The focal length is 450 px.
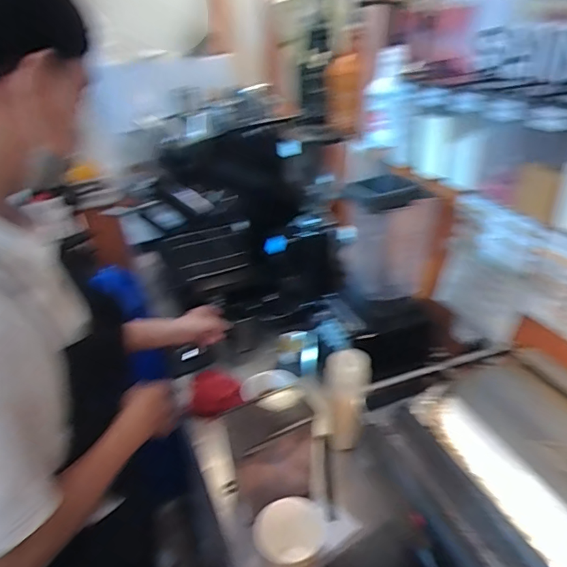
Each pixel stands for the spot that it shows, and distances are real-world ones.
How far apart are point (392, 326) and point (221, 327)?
1.213ft

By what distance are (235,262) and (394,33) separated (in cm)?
68.8

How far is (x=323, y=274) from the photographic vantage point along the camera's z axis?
1.234 m

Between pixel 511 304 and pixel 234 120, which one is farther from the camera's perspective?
pixel 234 120

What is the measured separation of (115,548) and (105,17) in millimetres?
1658

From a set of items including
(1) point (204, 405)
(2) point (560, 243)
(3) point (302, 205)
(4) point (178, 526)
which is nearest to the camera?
(2) point (560, 243)

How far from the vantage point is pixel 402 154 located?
0.975m

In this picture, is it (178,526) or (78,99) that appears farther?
(178,526)

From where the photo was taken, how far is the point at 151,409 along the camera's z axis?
0.663 metres

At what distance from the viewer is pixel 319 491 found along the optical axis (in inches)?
31.32

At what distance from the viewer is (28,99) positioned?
41.9 cm

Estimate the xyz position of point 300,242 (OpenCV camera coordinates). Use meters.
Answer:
(0.043, -0.103, 1.123)

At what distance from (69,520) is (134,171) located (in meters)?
1.324

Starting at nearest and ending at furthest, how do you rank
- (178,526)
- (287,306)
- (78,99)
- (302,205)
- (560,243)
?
(78,99) < (560,243) < (302,205) < (287,306) < (178,526)

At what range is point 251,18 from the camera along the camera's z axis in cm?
149.9

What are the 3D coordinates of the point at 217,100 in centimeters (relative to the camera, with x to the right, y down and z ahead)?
(-16.5, -45.9, 113.3)

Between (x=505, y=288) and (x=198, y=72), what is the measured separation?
1.393 metres

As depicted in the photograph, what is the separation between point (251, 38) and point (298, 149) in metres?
0.749

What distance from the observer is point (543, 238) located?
0.748 meters

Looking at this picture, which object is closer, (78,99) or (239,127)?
(78,99)

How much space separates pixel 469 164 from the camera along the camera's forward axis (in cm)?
86.1

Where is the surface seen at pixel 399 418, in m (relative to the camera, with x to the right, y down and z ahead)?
(0.188, 0.217, 0.729)

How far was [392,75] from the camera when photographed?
1.024 meters
